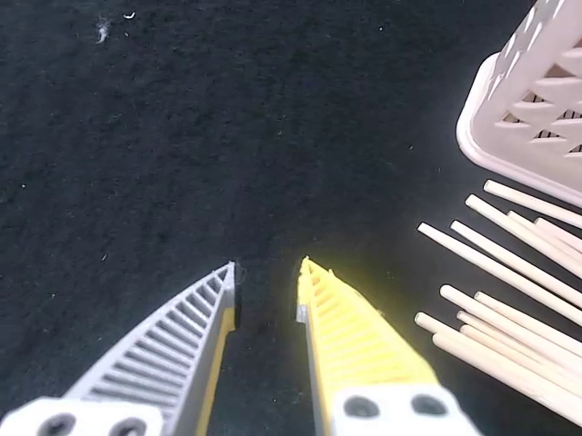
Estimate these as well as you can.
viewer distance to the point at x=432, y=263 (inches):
7.5
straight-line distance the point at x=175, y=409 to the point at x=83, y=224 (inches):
5.8
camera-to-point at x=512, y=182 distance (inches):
7.9
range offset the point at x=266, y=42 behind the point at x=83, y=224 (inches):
1.3
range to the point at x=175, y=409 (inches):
2.9
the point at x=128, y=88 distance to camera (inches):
8.7
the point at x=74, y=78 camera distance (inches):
8.7
